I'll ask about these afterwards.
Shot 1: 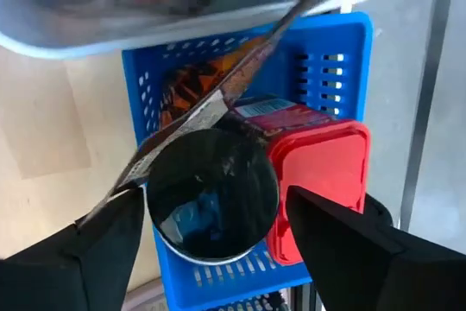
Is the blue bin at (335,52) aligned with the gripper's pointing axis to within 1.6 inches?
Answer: no
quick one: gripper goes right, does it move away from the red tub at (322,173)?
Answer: no
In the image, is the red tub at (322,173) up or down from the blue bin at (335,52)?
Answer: down
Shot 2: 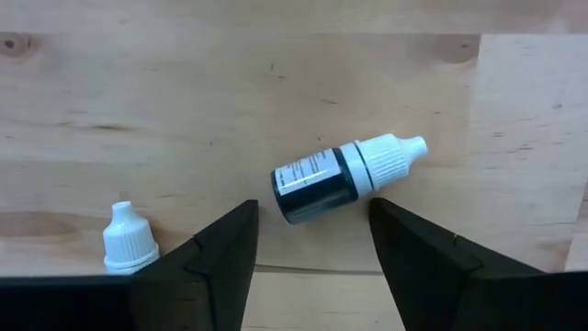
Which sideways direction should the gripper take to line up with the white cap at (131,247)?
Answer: left
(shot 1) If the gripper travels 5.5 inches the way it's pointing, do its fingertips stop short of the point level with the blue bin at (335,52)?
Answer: no
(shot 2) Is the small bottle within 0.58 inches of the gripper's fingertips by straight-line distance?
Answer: no
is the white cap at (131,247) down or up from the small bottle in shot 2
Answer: down
